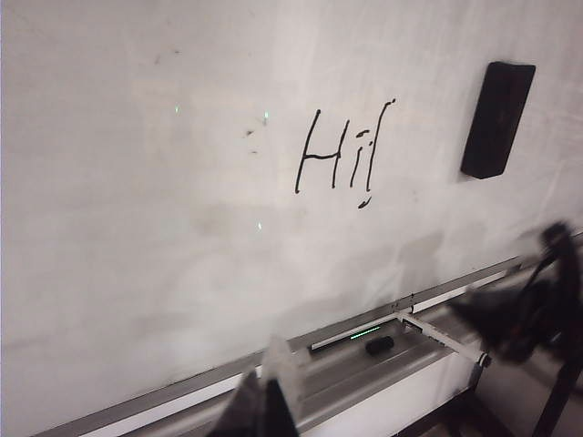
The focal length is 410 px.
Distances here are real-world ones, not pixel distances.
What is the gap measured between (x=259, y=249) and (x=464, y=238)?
33.7cm

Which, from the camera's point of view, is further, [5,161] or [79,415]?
[79,415]

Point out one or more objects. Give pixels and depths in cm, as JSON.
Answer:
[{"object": "black eraser", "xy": [496, 119], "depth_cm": 45.7}]

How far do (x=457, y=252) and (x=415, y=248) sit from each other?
10.5cm

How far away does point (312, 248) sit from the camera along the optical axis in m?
0.404

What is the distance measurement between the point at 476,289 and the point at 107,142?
579 millimetres

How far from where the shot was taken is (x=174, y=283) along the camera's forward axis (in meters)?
0.329

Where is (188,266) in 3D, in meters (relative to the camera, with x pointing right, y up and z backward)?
(-0.089, -0.037, -0.329)

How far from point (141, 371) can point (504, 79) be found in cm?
45.3

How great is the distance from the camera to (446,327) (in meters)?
0.560

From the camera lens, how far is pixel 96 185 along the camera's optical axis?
0.863 feet

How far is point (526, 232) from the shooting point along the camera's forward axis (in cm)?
69.1

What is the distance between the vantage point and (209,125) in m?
0.290

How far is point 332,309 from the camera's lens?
467mm

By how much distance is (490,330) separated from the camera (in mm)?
402

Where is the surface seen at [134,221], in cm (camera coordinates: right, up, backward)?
(-11.4, -0.1, -28.8)

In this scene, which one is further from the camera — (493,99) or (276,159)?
(493,99)

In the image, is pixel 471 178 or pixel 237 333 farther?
pixel 471 178
